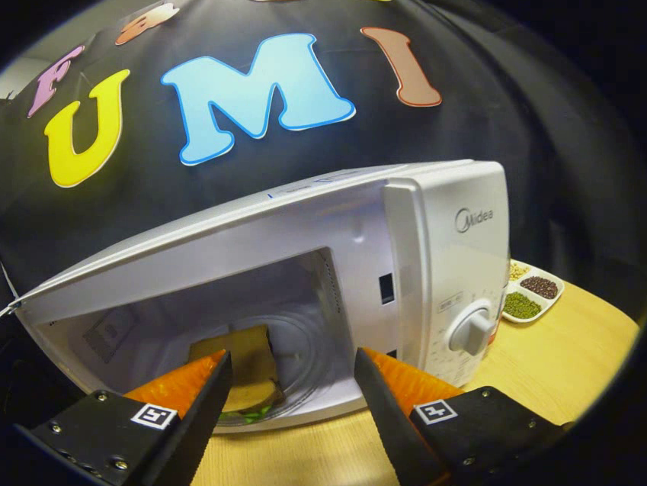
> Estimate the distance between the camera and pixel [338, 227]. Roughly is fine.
The camera depth at pixel [338, 227] is 11 cm.
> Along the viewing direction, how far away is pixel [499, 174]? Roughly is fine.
The camera is separated from pixel [499, 174] by 10 cm.
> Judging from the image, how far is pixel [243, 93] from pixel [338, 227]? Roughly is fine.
Between pixel [243, 93] and pixel [338, 227], the distance is 44 cm.
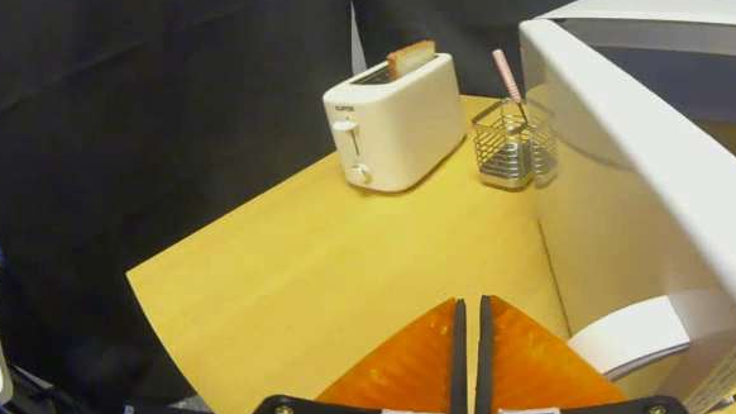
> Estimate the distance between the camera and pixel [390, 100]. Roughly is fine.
The camera depth at pixel [390, 100] is 48 cm.
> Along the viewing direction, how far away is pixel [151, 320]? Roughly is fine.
The camera is separated from pixel [151, 320] by 45 cm.
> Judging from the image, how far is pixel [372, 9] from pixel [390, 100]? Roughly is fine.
Between pixel [372, 9] and pixel [390, 100], the distance is 56 cm.
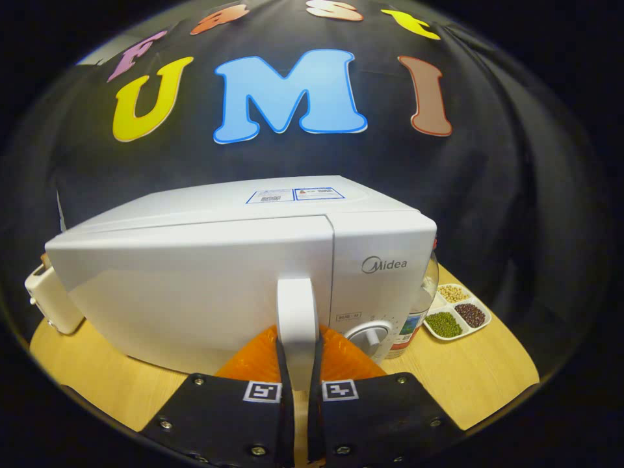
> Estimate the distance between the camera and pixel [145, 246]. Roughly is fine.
The camera depth at pixel [145, 246] is 9 cm.
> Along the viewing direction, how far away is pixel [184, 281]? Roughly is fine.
The camera is separated from pixel [184, 281] by 11 cm.
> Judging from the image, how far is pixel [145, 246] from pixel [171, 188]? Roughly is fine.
Between pixel [145, 246] and pixel [171, 188], the distance is 47 cm.
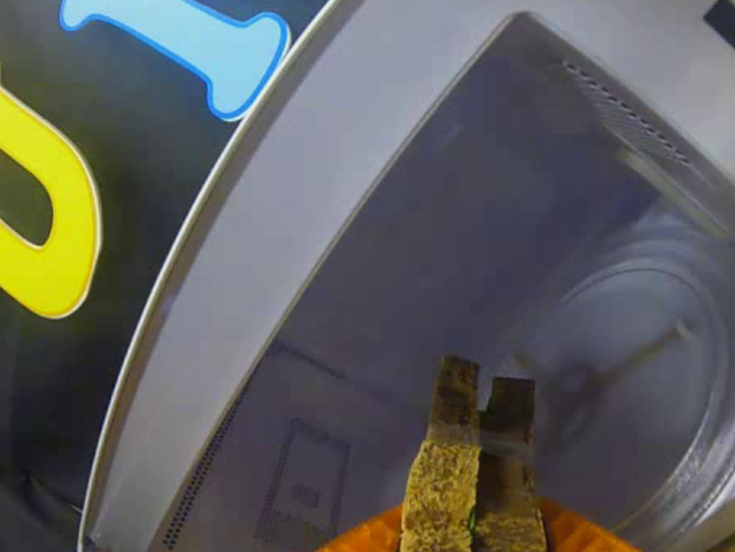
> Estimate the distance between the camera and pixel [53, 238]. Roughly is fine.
The camera depth at pixel [53, 238] is 54 cm.
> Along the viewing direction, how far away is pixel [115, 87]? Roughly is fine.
The camera is separated from pixel [115, 87] by 46 cm.
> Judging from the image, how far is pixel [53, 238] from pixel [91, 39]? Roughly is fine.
Between pixel [53, 238] and pixel [91, 39], the distance is 26 cm.
